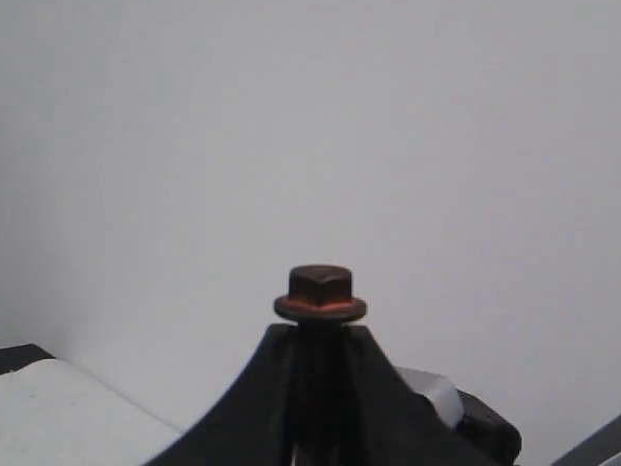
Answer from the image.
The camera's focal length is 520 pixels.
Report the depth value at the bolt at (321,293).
4.4 inches
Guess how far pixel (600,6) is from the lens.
21.7 inches
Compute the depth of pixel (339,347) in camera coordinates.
4.3 inches
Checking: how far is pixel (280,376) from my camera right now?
3.6 inches
